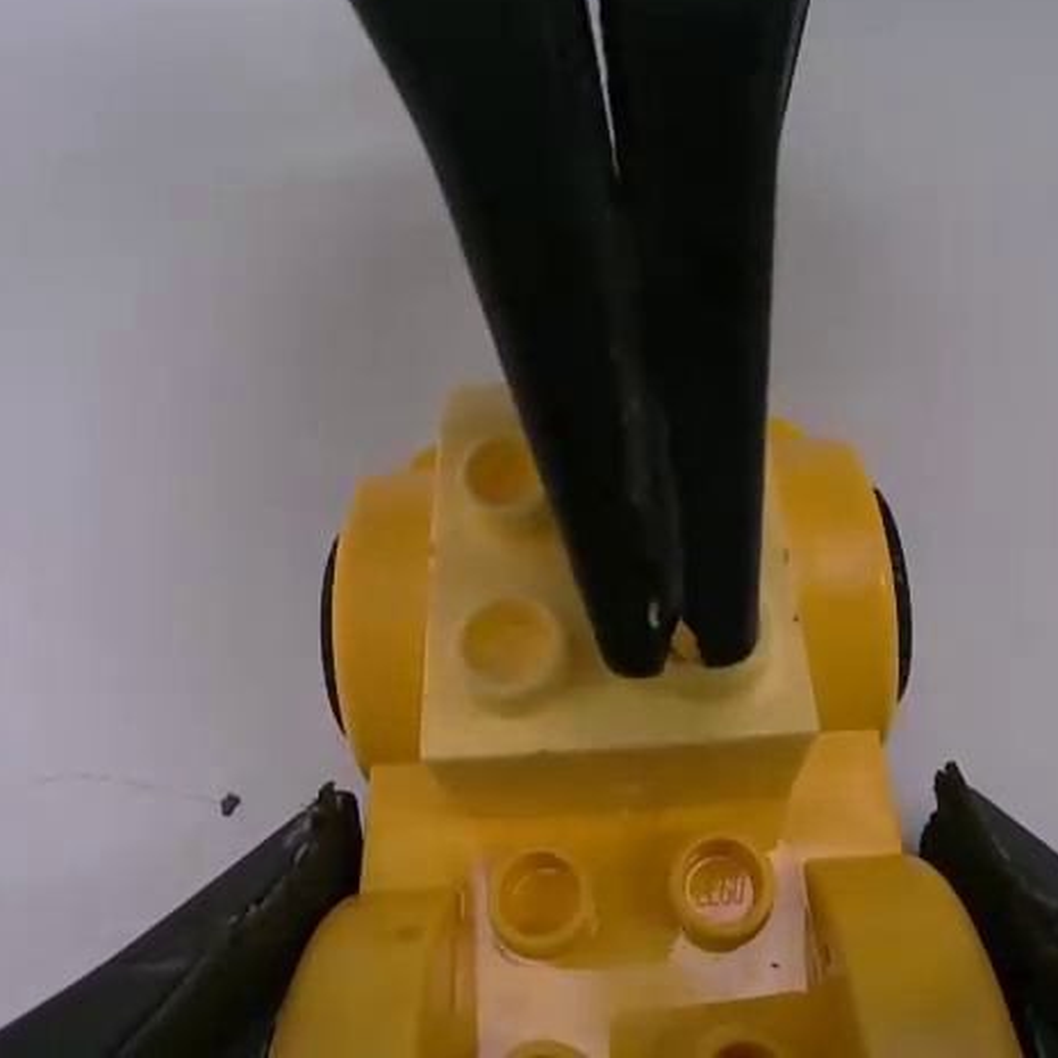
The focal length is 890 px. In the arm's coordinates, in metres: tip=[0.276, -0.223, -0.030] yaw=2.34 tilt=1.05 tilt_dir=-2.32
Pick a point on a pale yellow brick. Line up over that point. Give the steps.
Pale yellow brick: at (499, 720)
Going straight down, the gripper lands at: (633, 842)
Offset right in the picture ≈ -0.007 m
Offset up in the picture ≈ 0.003 m
Picture right, in the arm's axes = (cos(yaw), sin(yaw)) = (cos(2.34), sin(2.34)) = (-0.696, 0.718)
Picture up, in the arm's axes = (-sin(yaw), cos(yaw)) = (-0.718, -0.696)
Move = offset right · picture right + offset up · picture up = -0.007 · (-0.696, 0.718) + 0.003 · (-0.718, -0.696) = (0.003, -0.007) m
Target = tip + move = (0.276, -0.223) + (0.003, -0.007) = (0.279, -0.230) m
Distance to move = √(0.003² + (-0.007)²) = 0.008 m
Already lined up (within 0.02 m)? 0.008 < 0.02, so yes
